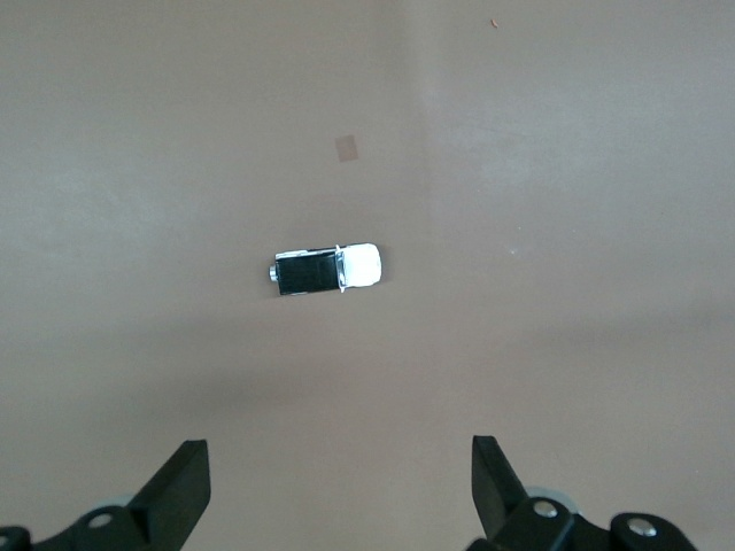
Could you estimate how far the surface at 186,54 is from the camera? Roughly 0.528 m from the viewpoint.
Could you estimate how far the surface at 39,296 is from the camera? Roughly 0.561 m from the viewpoint.
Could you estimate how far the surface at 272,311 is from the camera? Roughly 0.571 m from the viewpoint.
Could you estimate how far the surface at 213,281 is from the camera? Roughly 0.564 m from the viewpoint.
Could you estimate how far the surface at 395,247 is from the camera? Roughly 0.563 m from the viewpoint.
